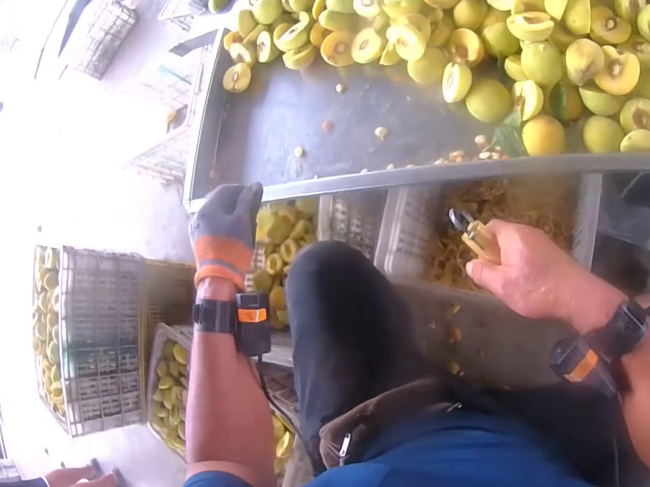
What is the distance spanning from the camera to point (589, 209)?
1.749 feet

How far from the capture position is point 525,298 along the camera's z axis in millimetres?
305

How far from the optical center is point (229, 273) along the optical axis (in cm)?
42.4

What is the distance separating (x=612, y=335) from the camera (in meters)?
0.247

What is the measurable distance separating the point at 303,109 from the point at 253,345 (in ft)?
1.340

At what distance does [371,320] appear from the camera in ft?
1.650

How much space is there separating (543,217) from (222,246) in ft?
2.168

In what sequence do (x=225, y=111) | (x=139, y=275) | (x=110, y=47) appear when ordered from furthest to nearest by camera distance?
1. (x=110, y=47)
2. (x=139, y=275)
3. (x=225, y=111)

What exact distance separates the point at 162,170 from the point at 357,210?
2.729 ft

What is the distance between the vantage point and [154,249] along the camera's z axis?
1417mm

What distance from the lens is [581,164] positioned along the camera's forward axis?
1.199 feet

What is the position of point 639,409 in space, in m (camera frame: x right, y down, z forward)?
(0.271, 0.153, 0.235)

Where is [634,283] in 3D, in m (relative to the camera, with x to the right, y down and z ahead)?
(0.595, 0.078, 0.574)

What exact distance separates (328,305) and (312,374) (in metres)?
0.098

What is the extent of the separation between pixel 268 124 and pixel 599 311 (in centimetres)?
59.6

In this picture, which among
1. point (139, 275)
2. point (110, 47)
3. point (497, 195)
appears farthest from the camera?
point (110, 47)

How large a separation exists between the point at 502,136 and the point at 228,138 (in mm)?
501

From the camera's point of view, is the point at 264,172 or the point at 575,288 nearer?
the point at 575,288

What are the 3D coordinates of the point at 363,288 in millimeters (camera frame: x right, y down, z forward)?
(50, 58, 505)

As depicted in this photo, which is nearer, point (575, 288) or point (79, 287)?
point (575, 288)

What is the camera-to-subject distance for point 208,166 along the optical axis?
733mm

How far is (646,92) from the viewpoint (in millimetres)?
333

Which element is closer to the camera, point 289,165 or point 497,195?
point 289,165
